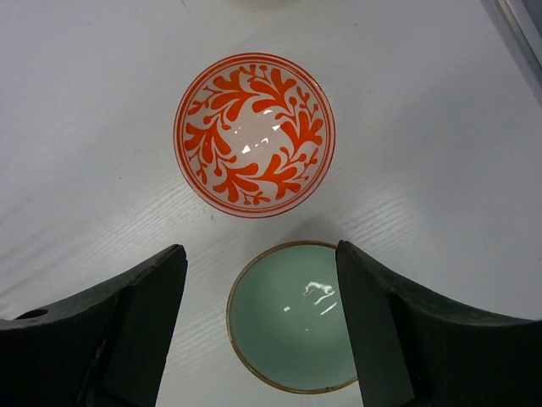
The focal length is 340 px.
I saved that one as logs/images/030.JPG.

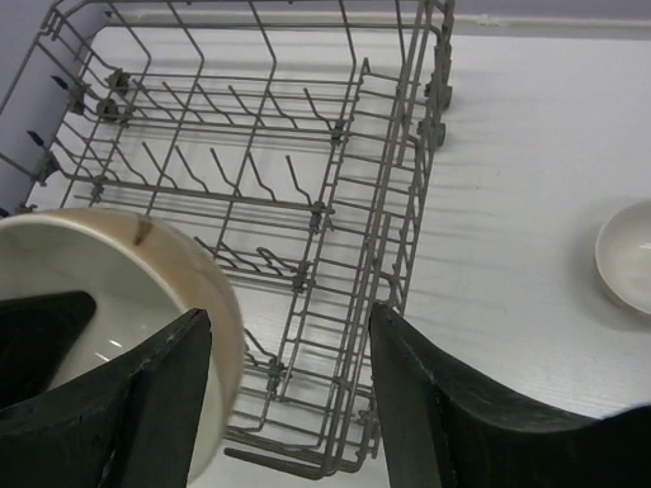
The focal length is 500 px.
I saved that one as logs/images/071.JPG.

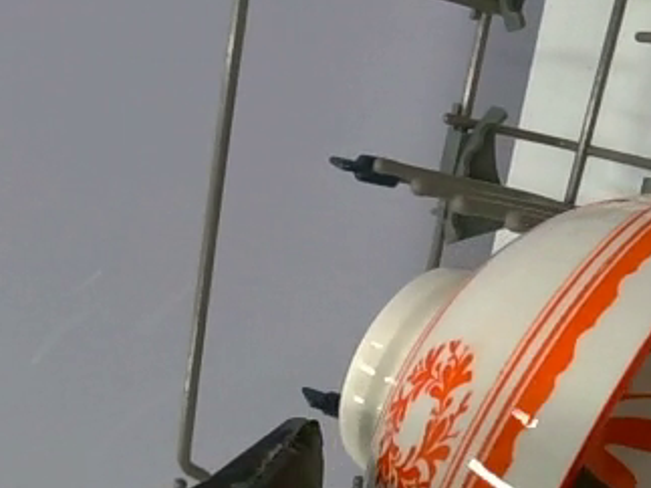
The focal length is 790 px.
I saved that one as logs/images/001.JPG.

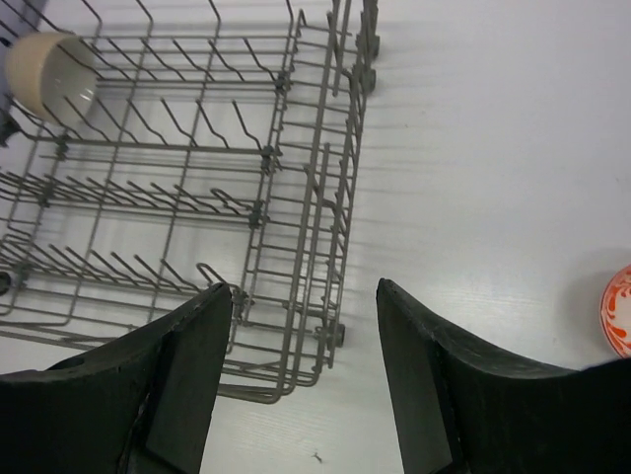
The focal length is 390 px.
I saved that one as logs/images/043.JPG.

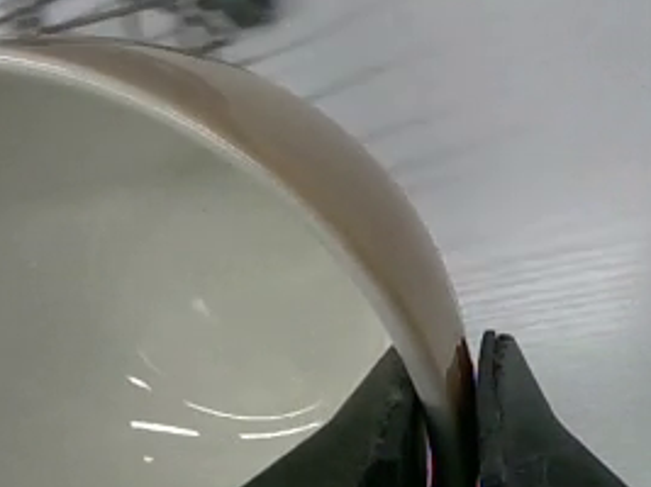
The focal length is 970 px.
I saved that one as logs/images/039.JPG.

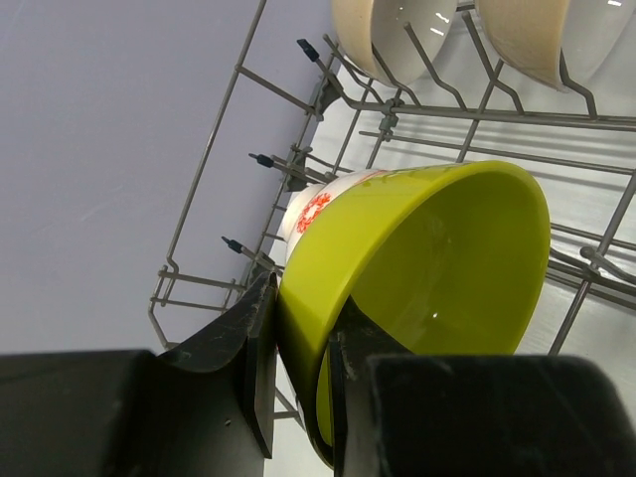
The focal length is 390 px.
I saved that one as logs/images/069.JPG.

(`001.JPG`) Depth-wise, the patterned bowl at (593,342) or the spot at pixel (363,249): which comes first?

Looks like the patterned bowl at (593,342).

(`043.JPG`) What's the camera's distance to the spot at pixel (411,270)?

Roughly 460 mm.

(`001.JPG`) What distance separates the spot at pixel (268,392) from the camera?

It's about 429 mm away.

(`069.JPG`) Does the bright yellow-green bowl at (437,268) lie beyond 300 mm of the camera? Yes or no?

no

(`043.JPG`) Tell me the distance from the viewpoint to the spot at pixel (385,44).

It's 530 mm away.

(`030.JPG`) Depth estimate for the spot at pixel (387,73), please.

Around 277 mm.

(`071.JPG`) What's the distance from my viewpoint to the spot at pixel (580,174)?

550 mm, roughly.

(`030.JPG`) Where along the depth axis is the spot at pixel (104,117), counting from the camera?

Estimated at 292 mm.

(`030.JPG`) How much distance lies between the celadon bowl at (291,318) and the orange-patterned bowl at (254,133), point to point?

~159 mm

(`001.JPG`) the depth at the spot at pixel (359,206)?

Close to 417 mm.

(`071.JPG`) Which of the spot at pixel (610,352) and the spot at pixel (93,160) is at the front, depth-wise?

That would be the spot at pixel (610,352).

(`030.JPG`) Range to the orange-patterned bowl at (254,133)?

That's 276 mm.

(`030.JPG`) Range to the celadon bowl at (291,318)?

286 mm.

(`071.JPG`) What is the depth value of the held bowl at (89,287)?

Roughly 221 mm from the viewpoint.

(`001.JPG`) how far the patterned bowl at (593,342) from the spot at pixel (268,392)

Roughly 340 mm in a straight line.

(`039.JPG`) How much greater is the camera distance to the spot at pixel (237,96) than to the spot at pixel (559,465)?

The gap is 38 mm.

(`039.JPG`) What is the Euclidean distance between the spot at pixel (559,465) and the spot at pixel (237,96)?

They're about 64 mm apart.

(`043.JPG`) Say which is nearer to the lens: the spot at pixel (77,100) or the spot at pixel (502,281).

It's the spot at pixel (502,281).

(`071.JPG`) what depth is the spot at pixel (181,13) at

It's about 756 mm away.

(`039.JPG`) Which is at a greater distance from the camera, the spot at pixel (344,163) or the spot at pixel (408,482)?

Looks like the spot at pixel (344,163).

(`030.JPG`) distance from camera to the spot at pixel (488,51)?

About 271 mm from the camera.

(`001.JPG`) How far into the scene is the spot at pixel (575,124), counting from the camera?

Looks like 346 mm.

